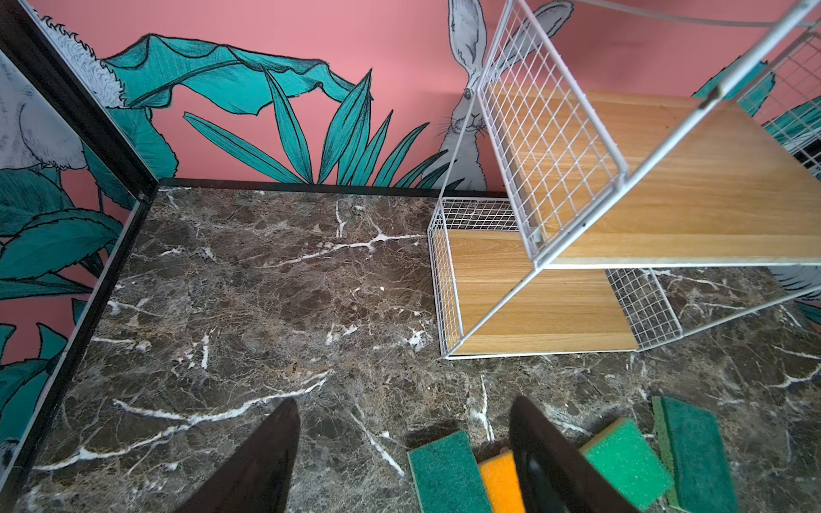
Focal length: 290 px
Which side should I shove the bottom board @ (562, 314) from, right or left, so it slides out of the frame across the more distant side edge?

right

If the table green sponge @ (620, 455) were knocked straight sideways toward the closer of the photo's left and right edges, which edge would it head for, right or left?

right

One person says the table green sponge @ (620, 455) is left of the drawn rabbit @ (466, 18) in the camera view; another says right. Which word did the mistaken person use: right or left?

left

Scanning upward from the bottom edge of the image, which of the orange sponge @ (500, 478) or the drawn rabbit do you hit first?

the orange sponge

